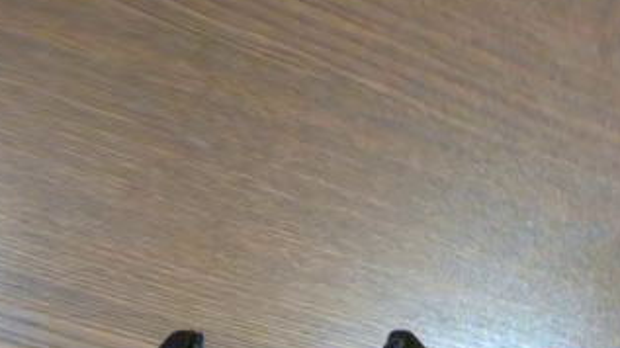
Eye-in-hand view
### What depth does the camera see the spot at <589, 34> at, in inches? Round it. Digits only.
11

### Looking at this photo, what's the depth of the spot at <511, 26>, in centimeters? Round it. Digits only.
28

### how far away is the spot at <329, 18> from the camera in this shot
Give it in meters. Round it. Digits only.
0.27

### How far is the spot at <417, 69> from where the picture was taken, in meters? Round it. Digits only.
0.28

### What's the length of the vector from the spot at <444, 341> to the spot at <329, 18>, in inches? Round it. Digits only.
7

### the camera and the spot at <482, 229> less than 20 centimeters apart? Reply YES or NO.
NO

